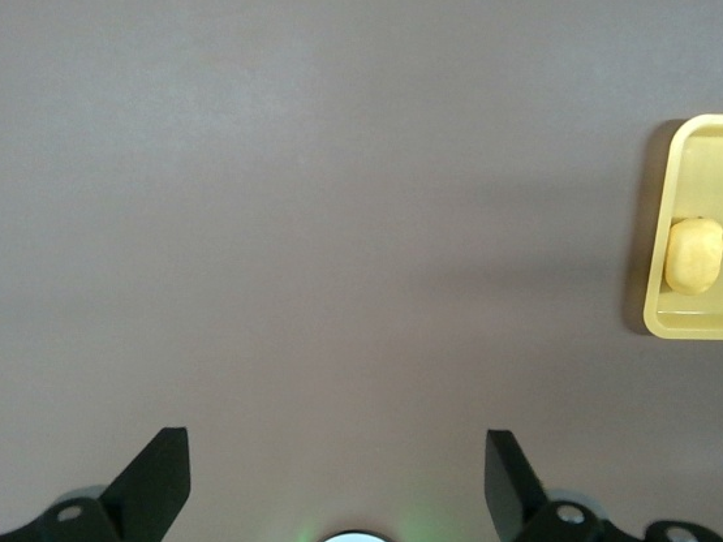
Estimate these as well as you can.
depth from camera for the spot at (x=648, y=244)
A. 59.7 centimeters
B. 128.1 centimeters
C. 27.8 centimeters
A. 59.7 centimeters
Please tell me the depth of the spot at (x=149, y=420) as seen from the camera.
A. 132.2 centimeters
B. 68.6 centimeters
B. 68.6 centimeters
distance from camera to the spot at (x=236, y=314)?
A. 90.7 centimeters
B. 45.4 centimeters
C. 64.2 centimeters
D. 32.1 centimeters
C. 64.2 centimeters
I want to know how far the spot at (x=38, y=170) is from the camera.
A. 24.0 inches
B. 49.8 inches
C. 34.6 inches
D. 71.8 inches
A. 24.0 inches
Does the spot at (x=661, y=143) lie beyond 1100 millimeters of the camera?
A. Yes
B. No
B. No
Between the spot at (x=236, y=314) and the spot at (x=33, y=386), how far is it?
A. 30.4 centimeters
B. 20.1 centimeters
A. 30.4 centimeters
